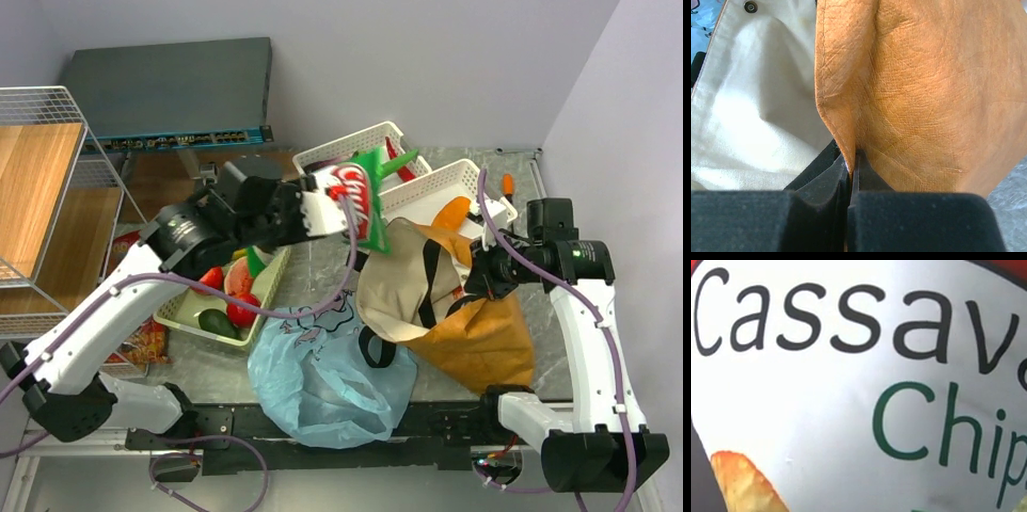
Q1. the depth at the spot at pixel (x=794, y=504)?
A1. Looks like 0.084 m.

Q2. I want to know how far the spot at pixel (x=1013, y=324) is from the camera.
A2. About 0.081 m.

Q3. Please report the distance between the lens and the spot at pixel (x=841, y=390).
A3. I'd say 0.081 m.

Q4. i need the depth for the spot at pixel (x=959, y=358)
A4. Somewhere near 0.080 m.

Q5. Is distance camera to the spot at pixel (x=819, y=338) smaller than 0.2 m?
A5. Yep.

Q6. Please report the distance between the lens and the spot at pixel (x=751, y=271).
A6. Approximately 0.087 m.

